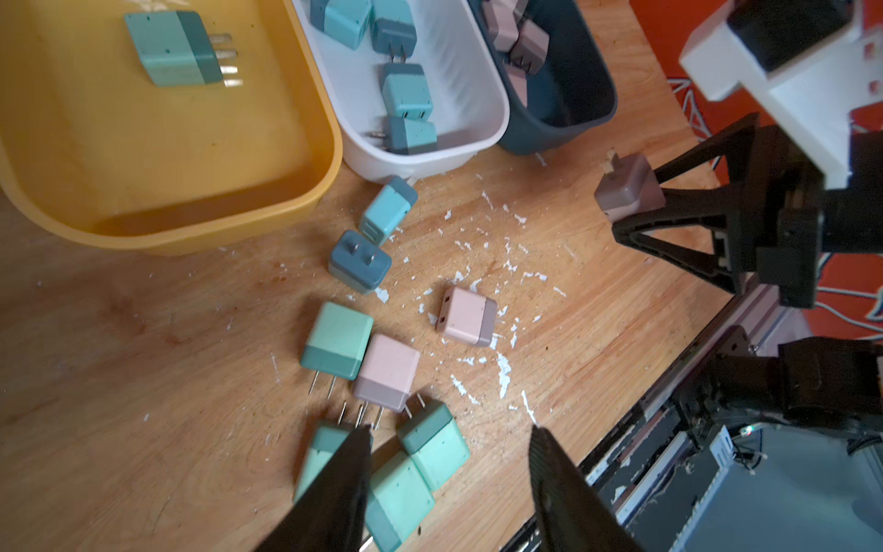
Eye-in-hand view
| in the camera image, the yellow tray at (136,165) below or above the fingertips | above |
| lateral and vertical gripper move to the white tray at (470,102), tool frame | 2.6 cm right, then 8.6 cm up |
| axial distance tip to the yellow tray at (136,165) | 16.4 cm |
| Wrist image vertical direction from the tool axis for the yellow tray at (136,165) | up |
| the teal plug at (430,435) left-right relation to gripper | left |
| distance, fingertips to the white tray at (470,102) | 31.4 cm |
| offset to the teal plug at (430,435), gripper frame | 1.2 cm left, then 12.4 cm down, then 9.2 cm forward |
